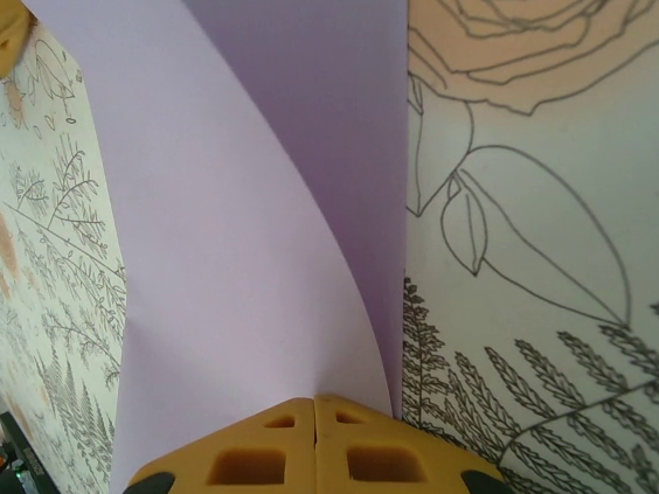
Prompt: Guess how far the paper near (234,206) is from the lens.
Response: Around 9.0 cm.

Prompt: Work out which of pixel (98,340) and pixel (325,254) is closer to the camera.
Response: Closer: pixel (325,254)

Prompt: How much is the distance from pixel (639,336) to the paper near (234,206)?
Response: Close to 6.8 cm.

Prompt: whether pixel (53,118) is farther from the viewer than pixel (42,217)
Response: no

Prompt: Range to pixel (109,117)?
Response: That's 11.5 cm.

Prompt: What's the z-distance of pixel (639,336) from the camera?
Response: Approximately 5.0 cm.

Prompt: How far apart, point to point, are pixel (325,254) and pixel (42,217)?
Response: Just about 16.2 cm.

